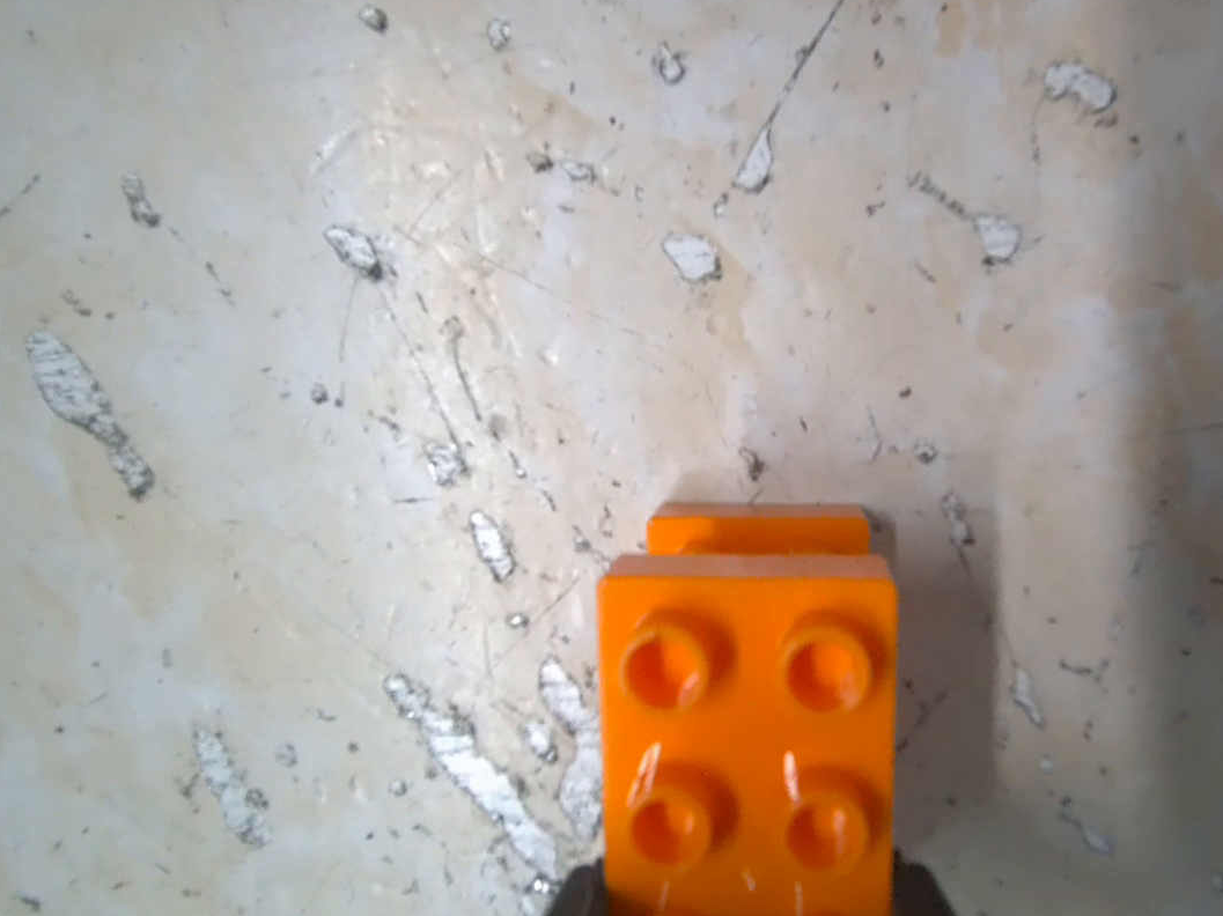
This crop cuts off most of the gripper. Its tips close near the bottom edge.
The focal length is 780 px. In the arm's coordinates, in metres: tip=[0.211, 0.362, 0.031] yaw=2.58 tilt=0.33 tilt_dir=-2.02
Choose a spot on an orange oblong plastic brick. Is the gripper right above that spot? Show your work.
Orange oblong plastic brick: pixel (746, 787)
Where the gripper would land: (723, 913)
Gap right in the picture: about 0.003 m
Gap up in the picture: about 0.023 m
Picture right, in the arm's axes = (cos(yaw), sin(yaw)) = (cos(2.58), sin(2.58)) = (-0.846, 0.533)
Picture up, in the arm's axes = (-sin(yaw), cos(yaw)) = (-0.533, -0.846)
Move = gap right * picture right + gap up * picture up = 0.003 * (-0.846, 0.533) + 0.023 * (-0.533, -0.846) = (-0.015, -0.018) m
Target = tip + move = (0.211, 0.362) + (-0.015, -0.018) = (0.196, 0.344) m
Length of the move = sqrt((-0.015)^2 + (-0.018)^2) = 0.023 m
Lined up (within 0.02 m)? 0.023 >= 0.02, so no
